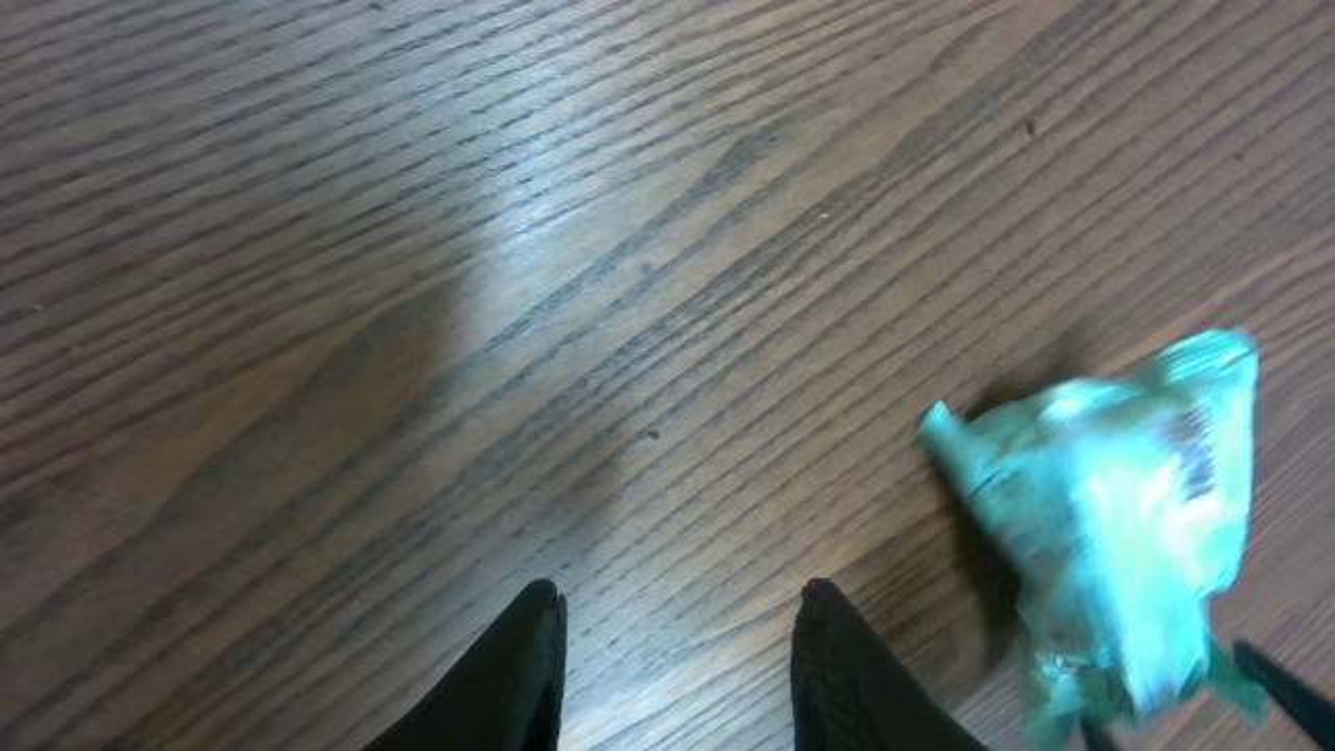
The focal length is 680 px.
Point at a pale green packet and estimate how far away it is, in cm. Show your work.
Position in the image: (1100, 470)
Opposite edges: (1086, 381), (1172, 703)
Size in pixels = sqrt((1172 - 1086)^2 + (703 - 381)^2) = 333 px
True size: about 9.4 cm
Distance from the camera = focal length * true size / size in pixels = 680 * 9.4 / 333 = 19.2 cm
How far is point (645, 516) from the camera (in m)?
0.18
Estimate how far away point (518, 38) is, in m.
0.15
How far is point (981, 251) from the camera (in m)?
0.20
